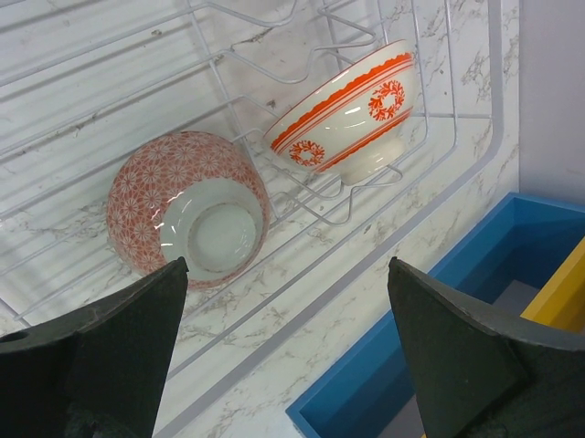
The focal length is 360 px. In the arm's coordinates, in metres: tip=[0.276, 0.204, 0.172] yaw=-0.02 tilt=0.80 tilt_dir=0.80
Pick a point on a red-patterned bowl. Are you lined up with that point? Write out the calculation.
Red-patterned bowl: at (187, 198)
Spot straight below the gripper: (209, 221)
Error right in the image ~ -0.008 m
Error up in the image ~ 0.014 m
Image right, in the arm's axes = (cos(yaw), sin(yaw)) = (cos(-0.02), sin(-0.02)) = (1.000, -0.020)
Image up, in the arm's axes = (-sin(yaw), cos(yaw)) = (0.020, 1.000)
Move = error right * image right + error up * image up = -0.008 * (1.000, -0.020) + 0.014 * (0.020, 1.000) = (-0.008, 0.014) m
Target = tip + move = (0.276, 0.204) + (-0.008, 0.014) = (0.268, 0.218) m
Length of the move = sqrt((-0.008)**2 + 0.014**2) = 0.016 m
Lined up (within 0.02 m)? 0.016 < 0.02, so yes
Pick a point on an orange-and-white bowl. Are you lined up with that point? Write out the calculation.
Orange-and-white bowl: at (340, 131)
Spot straight below the gripper: (209, 221)
Error right in the image ~ 0.067 m
Error up in the image ~ 0.050 m
Image right, in the arm's axes = (cos(yaw), sin(yaw)) = (cos(-0.02), sin(-0.02)) = (1.000, -0.020)
Image up, in the arm's axes = (-sin(yaw), cos(yaw)) = (0.020, 1.000)
Move = error right * image right + error up * image up = 0.067 * (1.000, -0.020) + 0.050 * (0.020, 1.000) = (0.068, 0.049) m
Target = tip + move = (0.276, 0.204) + (0.068, 0.049) = (0.344, 0.253) m
Length of the move = sqrt(0.068**2 + 0.049**2) = 0.084 m
Lined up (within 0.02 m)? 0.084 >= 0.02, so no
